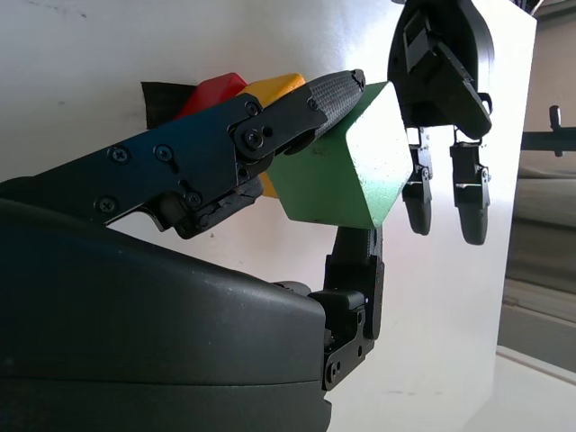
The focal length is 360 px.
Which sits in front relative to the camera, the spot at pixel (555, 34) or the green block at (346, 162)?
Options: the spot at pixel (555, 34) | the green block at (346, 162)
the green block at (346, 162)
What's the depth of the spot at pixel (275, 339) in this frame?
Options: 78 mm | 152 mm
78 mm
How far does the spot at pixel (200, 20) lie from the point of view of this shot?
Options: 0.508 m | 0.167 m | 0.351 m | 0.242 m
0.242 m
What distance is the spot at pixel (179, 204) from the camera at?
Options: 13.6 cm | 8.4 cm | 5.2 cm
8.4 cm
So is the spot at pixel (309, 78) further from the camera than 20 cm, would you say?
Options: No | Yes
Yes
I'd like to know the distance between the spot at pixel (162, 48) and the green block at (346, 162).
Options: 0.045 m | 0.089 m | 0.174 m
0.174 m
